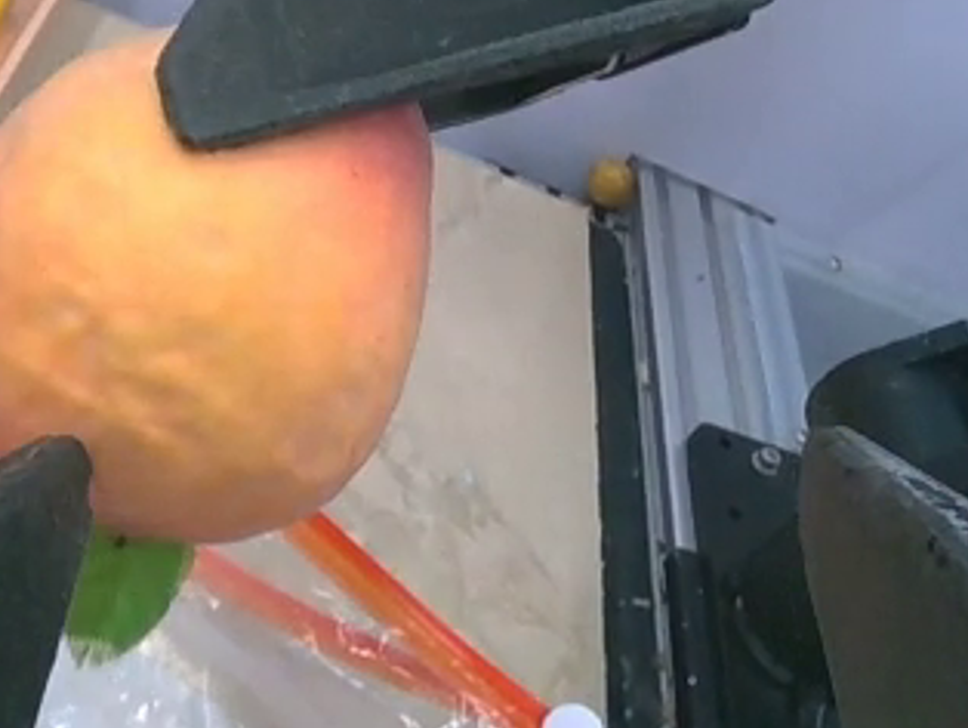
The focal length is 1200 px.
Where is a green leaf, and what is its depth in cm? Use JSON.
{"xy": [131, 578], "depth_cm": 16.3}
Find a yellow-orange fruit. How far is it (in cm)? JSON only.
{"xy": [205, 316], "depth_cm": 14.5}
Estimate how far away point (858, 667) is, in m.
0.126
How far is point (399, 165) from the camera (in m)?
0.165
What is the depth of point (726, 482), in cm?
53.5
